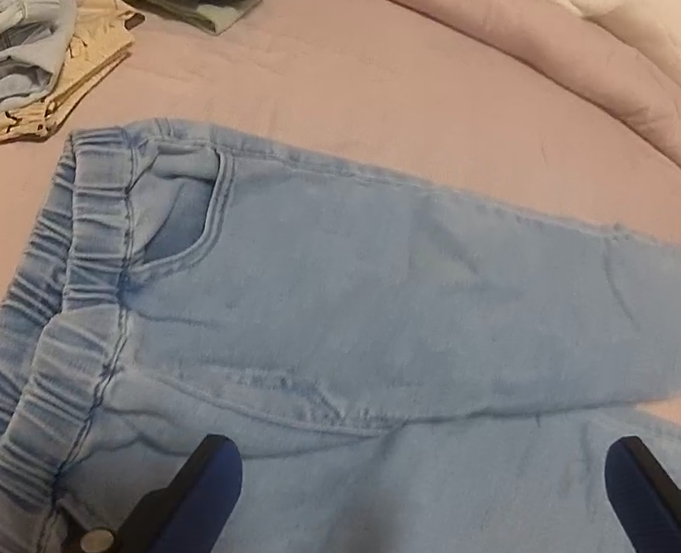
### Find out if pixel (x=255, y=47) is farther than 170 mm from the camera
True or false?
True

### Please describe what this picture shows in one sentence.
The picture shows a pair of light blue denim trousers with an elasticated waistband laid out on a pink fabric surface, with other folded fabric items near the upper left and dark gripper fingers at the lower edge.

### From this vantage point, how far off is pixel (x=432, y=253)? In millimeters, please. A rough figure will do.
293

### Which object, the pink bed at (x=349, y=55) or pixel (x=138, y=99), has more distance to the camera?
pink bed at (x=349, y=55)

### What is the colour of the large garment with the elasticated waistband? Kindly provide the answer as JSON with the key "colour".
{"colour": "light blue"}

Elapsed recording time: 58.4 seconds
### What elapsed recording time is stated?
The stated elapsed recording time is 58.4 seconds.

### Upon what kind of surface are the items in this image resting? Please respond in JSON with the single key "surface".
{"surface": "pink fabric, such as a bed covering"}

